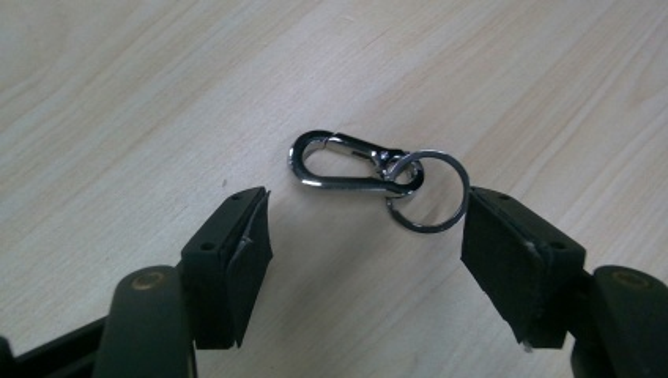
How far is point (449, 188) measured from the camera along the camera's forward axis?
13.3cm

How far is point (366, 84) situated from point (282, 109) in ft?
0.111

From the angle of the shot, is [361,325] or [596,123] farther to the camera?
[596,123]

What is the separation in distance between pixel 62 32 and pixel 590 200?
0.211m

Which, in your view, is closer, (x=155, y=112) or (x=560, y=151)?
(x=155, y=112)

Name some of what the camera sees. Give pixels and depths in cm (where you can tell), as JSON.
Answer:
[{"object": "split key ring", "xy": [426, 189]}, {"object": "shiny metal snap hook", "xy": [347, 163], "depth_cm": 12.8}]

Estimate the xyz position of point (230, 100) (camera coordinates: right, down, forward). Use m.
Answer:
(-0.038, -0.033, 0.124)

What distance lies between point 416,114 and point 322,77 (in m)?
0.039

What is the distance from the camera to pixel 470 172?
13.5 centimetres

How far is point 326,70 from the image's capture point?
0.131m

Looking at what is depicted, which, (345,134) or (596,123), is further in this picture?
(596,123)

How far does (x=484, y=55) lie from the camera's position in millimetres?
141

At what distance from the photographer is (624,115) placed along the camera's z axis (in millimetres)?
148

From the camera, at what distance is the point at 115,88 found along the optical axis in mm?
119

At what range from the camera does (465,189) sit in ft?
0.436

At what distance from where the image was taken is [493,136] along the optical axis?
0.138m

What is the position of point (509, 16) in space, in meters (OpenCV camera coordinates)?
(0.075, -0.074, 0.145)
